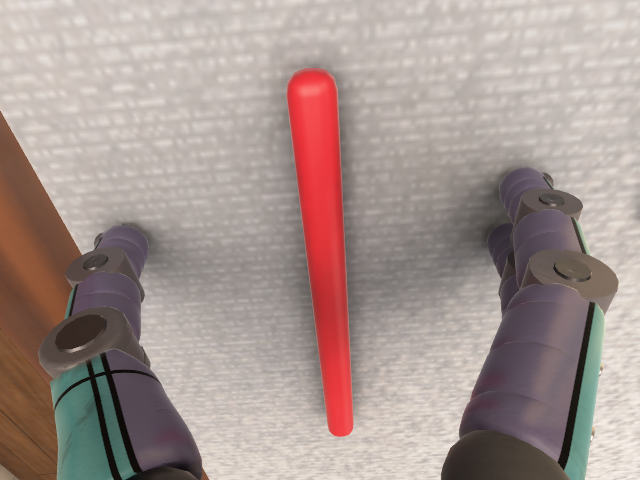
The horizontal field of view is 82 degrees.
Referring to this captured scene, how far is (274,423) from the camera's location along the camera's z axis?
0.498 ft

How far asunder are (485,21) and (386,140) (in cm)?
2.8

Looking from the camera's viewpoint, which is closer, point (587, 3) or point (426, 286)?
point (587, 3)

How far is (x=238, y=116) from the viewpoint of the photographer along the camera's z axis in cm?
8.0

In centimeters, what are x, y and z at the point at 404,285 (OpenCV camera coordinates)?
(2.5, 1.3, 10.9)

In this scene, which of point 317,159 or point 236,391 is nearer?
point 317,159

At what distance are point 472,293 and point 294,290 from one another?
0.175ft

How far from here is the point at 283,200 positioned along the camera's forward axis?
3.62 inches

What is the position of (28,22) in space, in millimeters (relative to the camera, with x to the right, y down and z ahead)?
(-55, -41, 70)

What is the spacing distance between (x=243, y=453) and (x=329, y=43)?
0.17 m

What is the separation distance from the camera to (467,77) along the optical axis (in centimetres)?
7.6

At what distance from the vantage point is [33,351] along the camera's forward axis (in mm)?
135

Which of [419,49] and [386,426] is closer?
[419,49]

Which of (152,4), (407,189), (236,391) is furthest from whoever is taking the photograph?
(236,391)

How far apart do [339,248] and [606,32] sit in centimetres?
6.8

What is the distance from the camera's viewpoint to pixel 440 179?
0.09 m

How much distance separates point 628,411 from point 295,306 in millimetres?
146

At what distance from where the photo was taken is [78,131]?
8.2 centimetres

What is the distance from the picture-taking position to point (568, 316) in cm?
4.8

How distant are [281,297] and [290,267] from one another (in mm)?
12

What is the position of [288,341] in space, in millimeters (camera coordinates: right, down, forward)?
(-10, 34, 123)

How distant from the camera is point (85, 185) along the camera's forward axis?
0.09 metres

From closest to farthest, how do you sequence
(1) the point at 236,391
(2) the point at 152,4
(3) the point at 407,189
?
(2) the point at 152,4, (3) the point at 407,189, (1) the point at 236,391
